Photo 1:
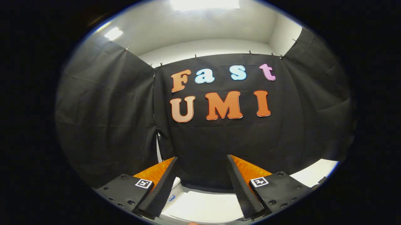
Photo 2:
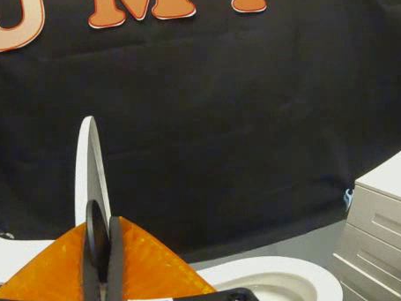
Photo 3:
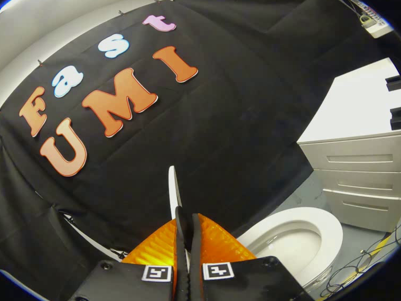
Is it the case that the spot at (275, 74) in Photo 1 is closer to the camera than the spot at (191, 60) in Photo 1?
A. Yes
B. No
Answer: A
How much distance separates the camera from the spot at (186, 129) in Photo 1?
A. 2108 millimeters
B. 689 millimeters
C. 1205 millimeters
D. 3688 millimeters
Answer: C
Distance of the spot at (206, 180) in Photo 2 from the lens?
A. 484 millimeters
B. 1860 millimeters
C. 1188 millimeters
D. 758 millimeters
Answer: C
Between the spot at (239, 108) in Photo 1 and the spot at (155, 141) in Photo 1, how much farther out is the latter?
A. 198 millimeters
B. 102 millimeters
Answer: A
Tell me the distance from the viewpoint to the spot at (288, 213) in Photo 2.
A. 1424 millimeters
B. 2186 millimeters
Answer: A
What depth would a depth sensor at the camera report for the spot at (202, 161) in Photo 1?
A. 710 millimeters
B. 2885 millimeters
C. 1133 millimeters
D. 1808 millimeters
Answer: C
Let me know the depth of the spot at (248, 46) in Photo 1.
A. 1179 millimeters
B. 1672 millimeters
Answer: A
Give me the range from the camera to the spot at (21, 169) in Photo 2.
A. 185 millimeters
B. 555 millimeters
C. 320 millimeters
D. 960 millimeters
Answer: D
